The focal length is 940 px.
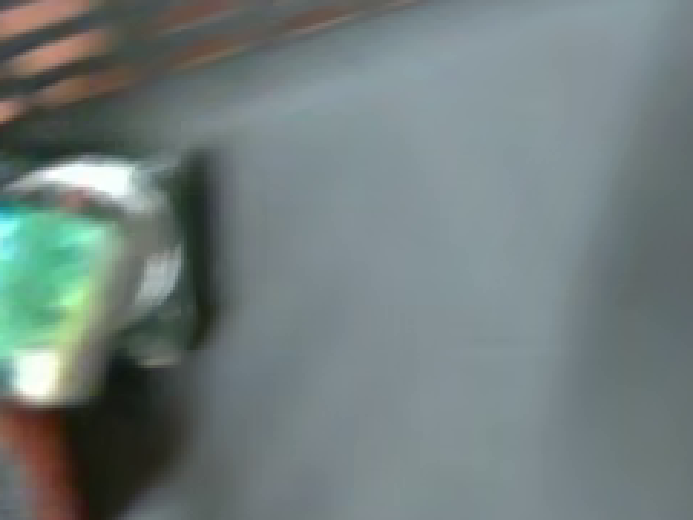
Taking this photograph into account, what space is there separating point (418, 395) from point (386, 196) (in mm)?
67

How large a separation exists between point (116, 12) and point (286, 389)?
12.6cm

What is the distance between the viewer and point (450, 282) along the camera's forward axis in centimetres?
31.3

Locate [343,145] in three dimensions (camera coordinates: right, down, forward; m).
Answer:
(0.000, -0.039, 0.319)

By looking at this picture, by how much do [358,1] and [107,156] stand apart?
0.305 feet

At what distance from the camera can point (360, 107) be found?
1.050ft

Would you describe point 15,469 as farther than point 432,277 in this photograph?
No

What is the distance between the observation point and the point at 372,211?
316 millimetres

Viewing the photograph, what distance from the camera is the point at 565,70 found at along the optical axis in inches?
12.63

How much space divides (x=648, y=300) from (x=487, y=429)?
0.07 m

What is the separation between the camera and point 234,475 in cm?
30.6

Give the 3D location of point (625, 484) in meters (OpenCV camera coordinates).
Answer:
(0.094, 0.075, 0.303)

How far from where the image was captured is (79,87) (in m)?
0.30

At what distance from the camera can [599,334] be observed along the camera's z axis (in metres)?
0.31

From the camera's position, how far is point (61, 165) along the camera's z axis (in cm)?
30.0

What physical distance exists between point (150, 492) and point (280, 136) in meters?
0.12

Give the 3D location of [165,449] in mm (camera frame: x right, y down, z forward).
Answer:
(-57, 61, 307)

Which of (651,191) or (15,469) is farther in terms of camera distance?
(651,191)

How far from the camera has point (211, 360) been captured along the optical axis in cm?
31.1

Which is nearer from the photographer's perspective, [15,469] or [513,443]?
[15,469]

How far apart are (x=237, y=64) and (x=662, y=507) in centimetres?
20.3
